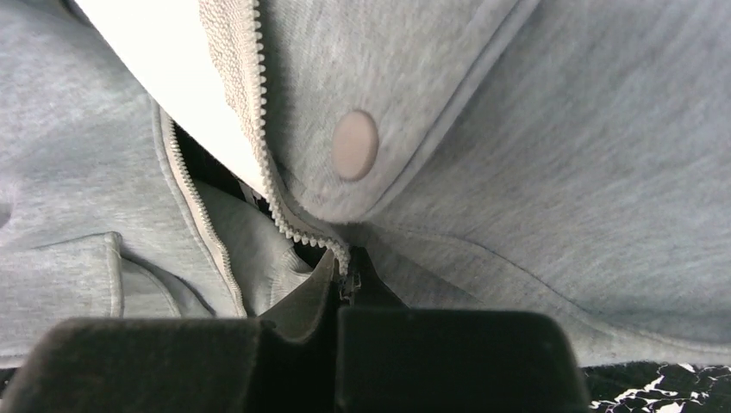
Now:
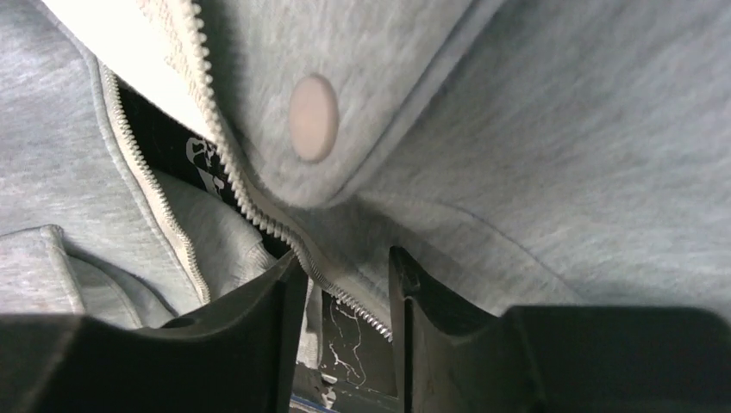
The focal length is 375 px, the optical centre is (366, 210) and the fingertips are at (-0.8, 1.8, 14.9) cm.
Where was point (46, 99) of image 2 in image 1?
[115, 126]
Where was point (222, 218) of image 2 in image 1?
[259, 226]
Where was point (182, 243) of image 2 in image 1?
[219, 251]
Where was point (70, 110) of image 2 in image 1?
[133, 135]
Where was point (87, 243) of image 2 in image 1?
[141, 248]
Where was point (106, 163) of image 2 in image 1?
[159, 180]
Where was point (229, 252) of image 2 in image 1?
[265, 255]
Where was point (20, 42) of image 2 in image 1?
[100, 81]
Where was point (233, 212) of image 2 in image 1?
[269, 222]
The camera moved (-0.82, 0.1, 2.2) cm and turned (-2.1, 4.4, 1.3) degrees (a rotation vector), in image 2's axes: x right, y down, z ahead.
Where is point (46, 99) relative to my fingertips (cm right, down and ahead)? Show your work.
Same point in image 1: (115, 126)
Lens distortion: small
Corrected for the turn = (115, 126) rotated by (2.1, -4.4, -1.3) degrees = (66, 113)
Shift in x = 66 - 46 = 20 px
Pixels from centre = 66 - 366 = -300 px
Depth = (focal length * move right - pixels from centre * move ahead) / shift = (375 * (-0.82) - (-300) * 2.2) / 20 = (-307.5 - (-660)) / 20 = 352.5 / 20 = 17.6 cm
Right of the camera ≈ -15.2 cm
Down from the camera ≈ -5.3 cm
Offset = (right, down, depth) - fingertips = (-15.2, -5.3, 17.6) - (-0.8, 1.8, 14.9) = (-14.4, -7.1, 2.7) cm
Would closing now pinch that exact spot? no
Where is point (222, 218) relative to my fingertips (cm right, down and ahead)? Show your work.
Same point in image 1: (259, 226)
Lens distortion: small
Corrected for the turn = (259, 226) rotated by (2.1, -4.4, -1.3) degrees = (227, 215)
Shift in x = 227 - 222 = 5 px, too small to triangulate
Estimated depth ≈ 24.0 cm
Right of the camera = (x - centre x) * depth / focal length = (222 - 366) * 24.0 / 375 = -9.2 cm
Down from the camera = (y - centre y) * depth / focal length = (218 - 210) * 24.0 / 375 = 0.5 cm
Offset = (right, down, depth) - fingertips = (-9.2, 0.5, 24.0) - (-0.8, 1.8, 14.9) = (-8.4, -1.3, 9.1) cm
Would closing now pinch that exact spot? no
